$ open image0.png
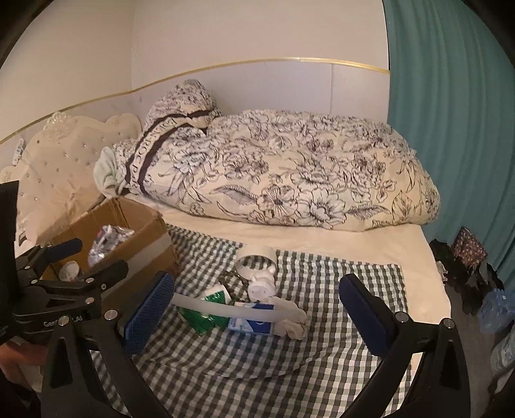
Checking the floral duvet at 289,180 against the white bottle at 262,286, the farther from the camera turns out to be the floral duvet.
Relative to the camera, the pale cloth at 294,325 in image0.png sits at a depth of 26.7cm.
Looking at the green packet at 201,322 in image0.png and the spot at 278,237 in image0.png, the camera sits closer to the green packet at 201,322 in image0.png.
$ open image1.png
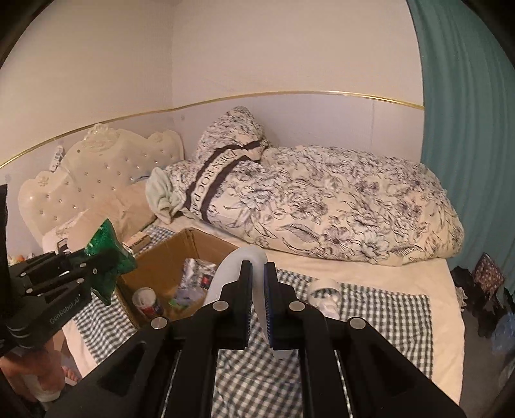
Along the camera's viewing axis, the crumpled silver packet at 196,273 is 41.9cm out.
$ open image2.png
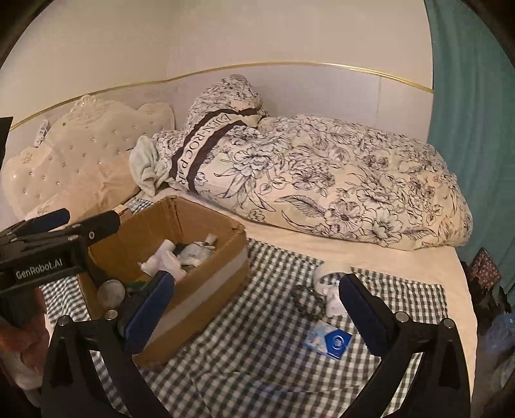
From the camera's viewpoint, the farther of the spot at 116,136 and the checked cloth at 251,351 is the spot at 116,136.
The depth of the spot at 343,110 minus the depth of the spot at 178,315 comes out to 71.3cm.
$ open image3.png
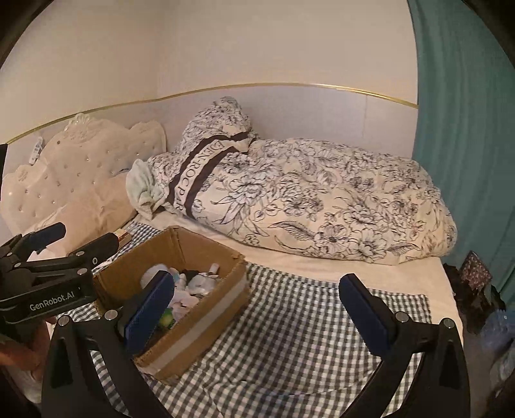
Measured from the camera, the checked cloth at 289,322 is 39.0cm away.
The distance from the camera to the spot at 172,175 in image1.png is 82.4cm.
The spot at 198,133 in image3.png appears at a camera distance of 81.9cm.
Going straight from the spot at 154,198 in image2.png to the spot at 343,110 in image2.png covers 107.5cm.
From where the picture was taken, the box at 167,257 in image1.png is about 48.7cm away.
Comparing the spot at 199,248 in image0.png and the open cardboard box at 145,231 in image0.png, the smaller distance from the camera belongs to the open cardboard box at 145,231 in image0.png.
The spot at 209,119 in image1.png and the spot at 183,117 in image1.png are 34.9cm apart.
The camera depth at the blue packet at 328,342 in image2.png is 26.4cm.
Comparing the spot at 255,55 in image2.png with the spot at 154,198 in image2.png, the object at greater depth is the spot at 255,55 in image2.png.
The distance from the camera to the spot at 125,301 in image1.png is 33.9cm.
